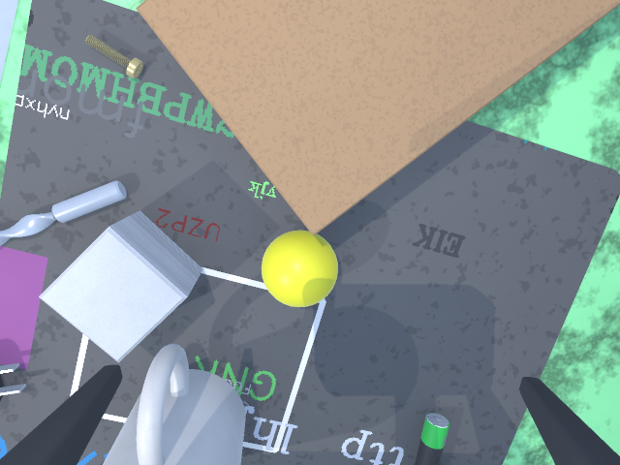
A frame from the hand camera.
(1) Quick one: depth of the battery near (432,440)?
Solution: That's 256 millimeters.
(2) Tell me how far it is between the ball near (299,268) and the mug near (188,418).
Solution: roughly 92 millimeters
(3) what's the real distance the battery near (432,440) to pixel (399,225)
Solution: They're about 133 millimeters apart.
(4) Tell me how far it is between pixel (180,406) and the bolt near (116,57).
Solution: It's about 175 millimeters.
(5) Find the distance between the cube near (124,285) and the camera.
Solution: Depth: 188 millimeters.
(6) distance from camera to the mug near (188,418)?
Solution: About 207 millimeters.
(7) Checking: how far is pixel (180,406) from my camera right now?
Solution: I'd say 214 millimeters.
